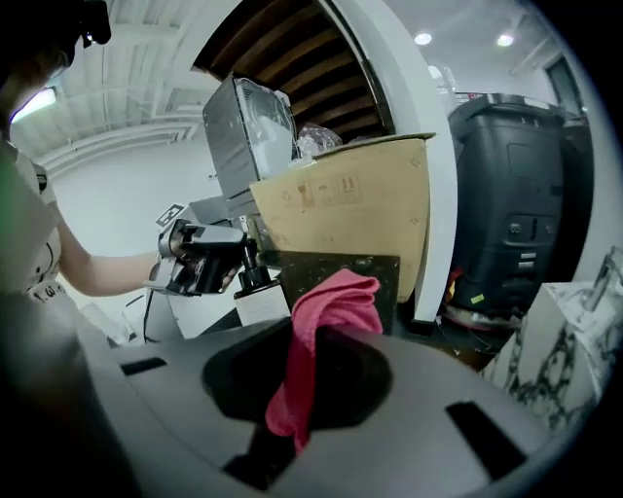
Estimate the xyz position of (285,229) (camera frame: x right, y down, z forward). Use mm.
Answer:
(-61, -66, 494)

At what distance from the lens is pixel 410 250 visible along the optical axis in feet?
1.024

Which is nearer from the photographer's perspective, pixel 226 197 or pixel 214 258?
pixel 214 258

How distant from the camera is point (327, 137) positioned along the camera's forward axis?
16.32 inches

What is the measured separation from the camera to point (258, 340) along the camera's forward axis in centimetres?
6.6

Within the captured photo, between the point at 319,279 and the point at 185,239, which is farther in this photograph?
the point at 319,279

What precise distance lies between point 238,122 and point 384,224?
996 millimetres

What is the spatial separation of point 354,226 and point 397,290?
0.182 meters

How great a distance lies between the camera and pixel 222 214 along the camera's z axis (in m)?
2.162

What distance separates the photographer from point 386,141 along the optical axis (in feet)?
0.702

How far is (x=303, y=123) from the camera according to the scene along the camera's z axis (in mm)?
1620

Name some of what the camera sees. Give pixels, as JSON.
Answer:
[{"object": "cloth", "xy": [329, 309]}, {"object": "dispenser", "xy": [260, 298]}]

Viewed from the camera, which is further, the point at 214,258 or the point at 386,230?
the point at 386,230

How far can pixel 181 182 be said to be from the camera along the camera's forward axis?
5.830 ft

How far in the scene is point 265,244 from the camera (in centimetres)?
61.7

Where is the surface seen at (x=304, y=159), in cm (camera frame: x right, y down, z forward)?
(0.2, -28.8, 43.0)

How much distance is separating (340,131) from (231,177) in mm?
1634

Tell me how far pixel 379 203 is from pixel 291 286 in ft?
0.882
